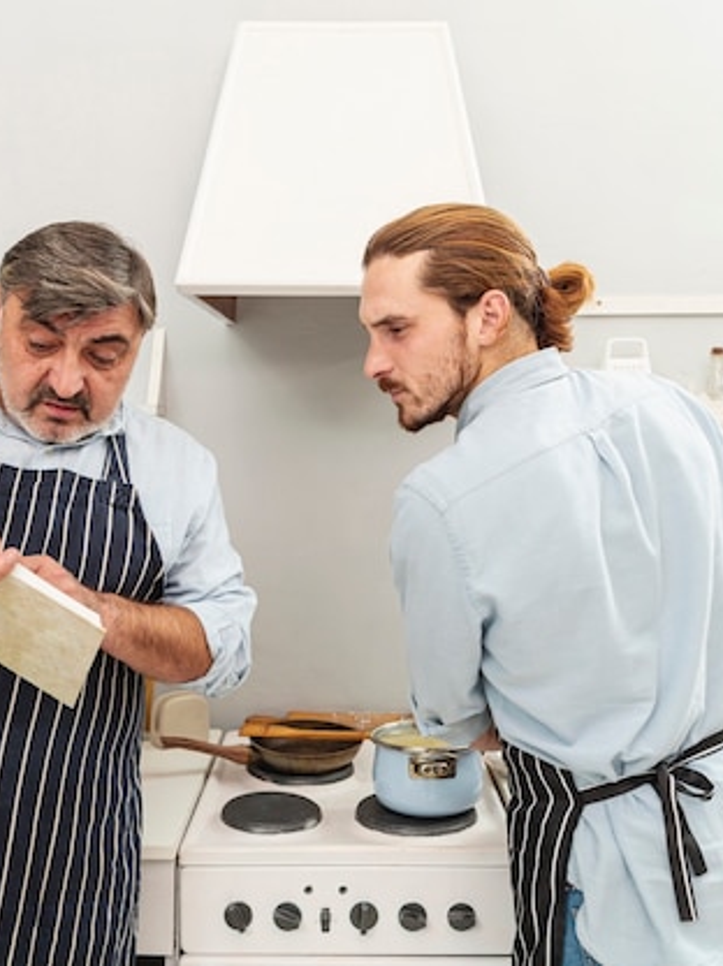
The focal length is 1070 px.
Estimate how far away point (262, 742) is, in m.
1.930
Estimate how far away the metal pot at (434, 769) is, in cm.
169.1
